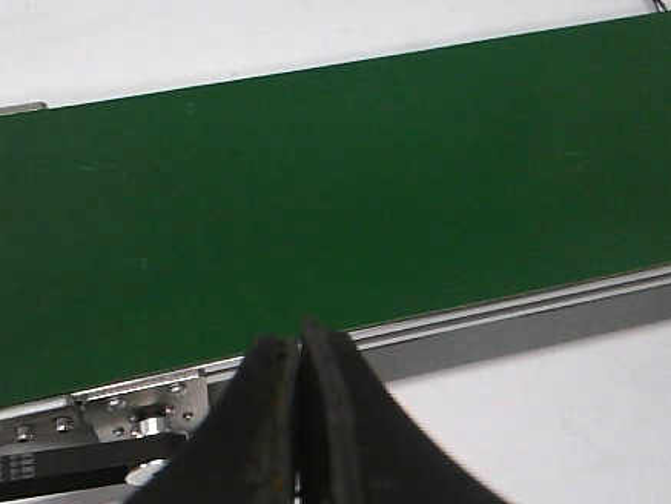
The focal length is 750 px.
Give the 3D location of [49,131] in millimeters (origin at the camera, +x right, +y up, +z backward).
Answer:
(-139, 59, -359)

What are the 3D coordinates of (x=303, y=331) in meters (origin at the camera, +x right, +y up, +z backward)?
(-0.005, -0.013, -0.122)

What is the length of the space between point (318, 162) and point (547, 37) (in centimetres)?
15.3

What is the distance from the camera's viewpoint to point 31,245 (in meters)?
0.327

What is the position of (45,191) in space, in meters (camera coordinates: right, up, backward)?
(-0.134, 0.028, -0.341)

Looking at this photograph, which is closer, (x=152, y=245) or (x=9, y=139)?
(x=152, y=245)

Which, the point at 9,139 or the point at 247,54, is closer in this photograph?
the point at 9,139

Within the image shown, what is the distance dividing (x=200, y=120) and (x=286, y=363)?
282mm

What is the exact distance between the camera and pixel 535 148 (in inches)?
14.77

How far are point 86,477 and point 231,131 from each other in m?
0.169

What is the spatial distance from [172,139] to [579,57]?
22.0cm

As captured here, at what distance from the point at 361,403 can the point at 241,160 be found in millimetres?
278

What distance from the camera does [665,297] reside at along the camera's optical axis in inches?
15.85

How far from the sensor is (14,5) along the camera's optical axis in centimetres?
48.9

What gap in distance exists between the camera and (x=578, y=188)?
36.4cm

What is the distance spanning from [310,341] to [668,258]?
28.1 cm

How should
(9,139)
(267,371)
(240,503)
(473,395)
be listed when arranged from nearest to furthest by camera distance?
1. (240,503)
2. (267,371)
3. (9,139)
4. (473,395)

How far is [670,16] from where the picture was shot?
0.429 metres

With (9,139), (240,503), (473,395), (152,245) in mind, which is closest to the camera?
(240,503)

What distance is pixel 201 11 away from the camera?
19.70 inches

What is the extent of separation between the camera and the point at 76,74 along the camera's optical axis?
0.464m

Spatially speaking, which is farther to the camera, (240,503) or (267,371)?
(267,371)

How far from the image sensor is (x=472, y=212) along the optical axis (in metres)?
0.353
